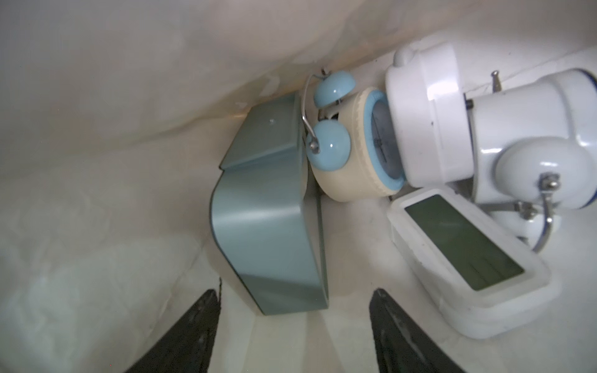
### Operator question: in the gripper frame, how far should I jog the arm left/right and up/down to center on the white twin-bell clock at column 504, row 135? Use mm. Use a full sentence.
The alignment correction needed for the white twin-bell clock at column 504, row 135 in the tool frame is 125 mm right and 56 mm up.

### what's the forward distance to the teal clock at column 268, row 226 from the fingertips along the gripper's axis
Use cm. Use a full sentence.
In the pointing direction, the distance still to close between the jaws and the teal clock at column 268, row 226 is 1.2 cm.

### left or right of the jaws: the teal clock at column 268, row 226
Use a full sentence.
To reach the teal clock at column 268, row 226, the hand has to go left.

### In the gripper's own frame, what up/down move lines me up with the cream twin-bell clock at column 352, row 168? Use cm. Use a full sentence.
For the arm to point straight at the cream twin-bell clock at column 352, row 168, its up/down shift in the tool frame is 3.1 cm up.

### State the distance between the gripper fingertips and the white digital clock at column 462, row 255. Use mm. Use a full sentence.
From the fingertips, the distance to the white digital clock at column 462, row 255 comes to 100 mm.

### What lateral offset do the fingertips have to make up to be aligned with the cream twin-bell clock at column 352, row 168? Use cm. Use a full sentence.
In the left-right direction, the cream twin-bell clock at column 352, row 168 is displaced from the claw by 4.0 cm right.

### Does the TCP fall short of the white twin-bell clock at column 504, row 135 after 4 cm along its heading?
Yes.

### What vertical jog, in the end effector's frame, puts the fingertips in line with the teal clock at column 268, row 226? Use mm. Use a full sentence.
The gripper's vertical error to the teal clock at column 268, row 226, expressed in its own frame, is 31 mm up.

